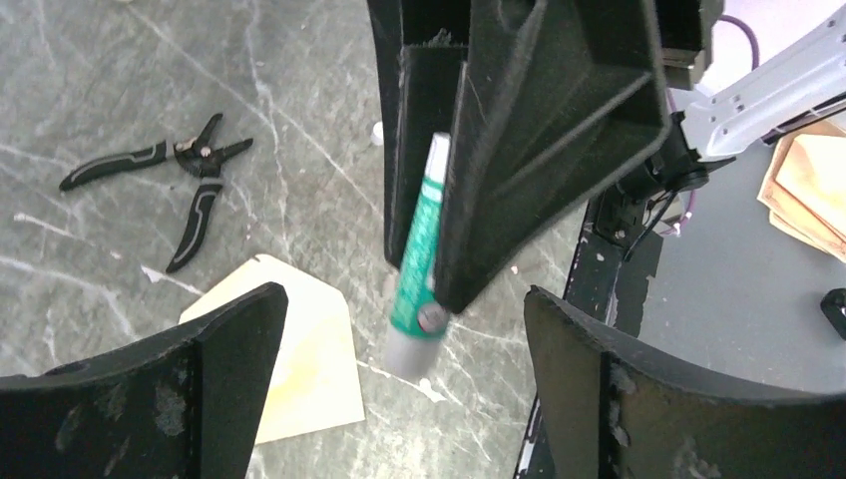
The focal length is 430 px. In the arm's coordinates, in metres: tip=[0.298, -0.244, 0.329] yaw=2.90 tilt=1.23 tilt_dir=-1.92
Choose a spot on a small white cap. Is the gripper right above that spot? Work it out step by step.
Small white cap: at (412, 351)
Where the gripper would land: (404, 292)
Offset right in the picture ≈ 0.000 m
Offset up in the picture ≈ -0.022 m
Picture right, in the arm's axes = (cos(yaw), sin(yaw)) = (cos(2.90), sin(2.90)) = (-0.971, 0.239)
Picture up, in the arm's axes = (-sin(yaw), cos(yaw)) = (-0.239, -0.971)
Move = offset right × picture right + offset up × picture up = 0.000 × (-0.971, 0.239) + (-0.022) × (-0.239, -0.971) = (0.005, 0.021) m
Goal = tip + move = (0.298, -0.244) + (0.005, 0.021) = (0.303, -0.223) m
Length of the move = √(0.005² + 0.021²) = 0.022 m
Lined up (within 0.02 m)? 0.022 ≥ 0.02, so no
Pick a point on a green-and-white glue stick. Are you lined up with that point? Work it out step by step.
Green-and-white glue stick: at (418, 314)
Where the gripper would land: (404, 292)
Offset right in the picture ≈ -0.001 m
Offset up in the picture ≈ -0.012 m
Picture right, in the arm's axes = (cos(yaw), sin(yaw)) = (cos(2.90), sin(2.90)) = (-0.971, 0.239)
Picture up, in the arm's axes = (-sin(yaw), cos(yaw)) = (-0.239, -0.971)
Move = offset right × picture right + offset up × picture up = -0.001 × (-0.971, 0.239) + (-0.012) × (-0.239, -0.971) = (0.004, 0.011) m
Goal = tip + move = (0.298, -0.244) + (0.004, 0.011) = (0.302, -0.233) m
Length of the move = √(0.004² + 0.011²) = 0.012 m
Lined up (within 0.02 m)? 0.012 < 0.02, so yes
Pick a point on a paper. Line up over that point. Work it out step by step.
Paper: at (312, 403)
Where the gripper would land: (404, 292)
Offset right in the picture ≈ -0.010 m
Offset up in the picture ≈ -0.048 m
Picture right, in the arm's axes = (cos(yaw), sin(yaw)) = (cos(2.90), sin(2.90)) = (-0.971, 0.239)
Picture up, in the arm's axes = (-sin(yaw), cos(yaw)) = (-0.239, -0.971)
Move = offset right × picture right + offset up × picture up = -0.010 × (-0.971, 0.239) + (-0.048) × (-0.239, -0.971) = (0.021, 0.044) m
Goal = tip + move = (0.298, -0.244) + (0.021, 0.044) = (0.319, -0.200) m
Length of the move = √(0.021² + 0.044²) = 0.049 m
Already lined up (within 0.02 m)? 0.049 ≥ 0.02, so no
